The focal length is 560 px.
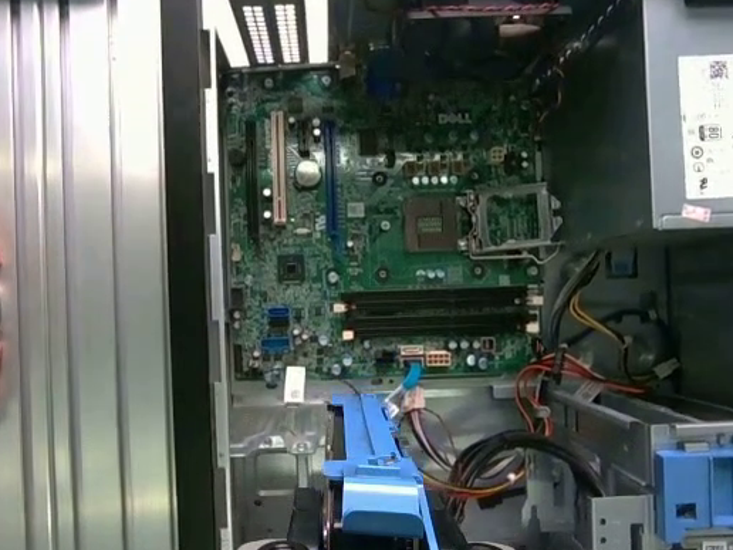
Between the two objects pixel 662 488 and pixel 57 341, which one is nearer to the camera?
pixel 662 488

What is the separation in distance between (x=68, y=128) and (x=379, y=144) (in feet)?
0.837

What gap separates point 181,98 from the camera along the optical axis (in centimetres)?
28.5

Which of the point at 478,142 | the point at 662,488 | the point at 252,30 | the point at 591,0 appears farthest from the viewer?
the point at 478,142

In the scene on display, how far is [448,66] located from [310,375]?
0.806 ft

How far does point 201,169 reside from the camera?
0.932 ft

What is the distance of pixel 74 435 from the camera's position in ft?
1.440

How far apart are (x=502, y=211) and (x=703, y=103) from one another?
0.520 feet

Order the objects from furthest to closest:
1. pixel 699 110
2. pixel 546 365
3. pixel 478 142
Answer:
pixel 478 142
pixel 546 365
pixel 699 110

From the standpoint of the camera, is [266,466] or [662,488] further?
[266,466]

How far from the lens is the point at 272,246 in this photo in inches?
17.23

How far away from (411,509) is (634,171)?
0.906 ft

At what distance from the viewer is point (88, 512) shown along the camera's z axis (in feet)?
1.433

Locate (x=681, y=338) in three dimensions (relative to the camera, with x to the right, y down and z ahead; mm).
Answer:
(244, 50, 447)

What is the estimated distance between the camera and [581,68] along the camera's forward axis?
0.395 m

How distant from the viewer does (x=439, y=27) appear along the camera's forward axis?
33.3 cm

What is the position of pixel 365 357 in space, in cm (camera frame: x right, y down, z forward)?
(-0.1, 6.4, 43.7)

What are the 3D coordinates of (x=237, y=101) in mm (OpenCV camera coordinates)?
(-101, -136, 441)

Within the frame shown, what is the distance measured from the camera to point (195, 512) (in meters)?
0.274

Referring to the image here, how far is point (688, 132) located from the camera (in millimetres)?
318

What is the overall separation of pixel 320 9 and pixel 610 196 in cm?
21.6

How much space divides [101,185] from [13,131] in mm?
85

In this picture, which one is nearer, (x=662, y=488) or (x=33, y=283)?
(x=662, y=488)
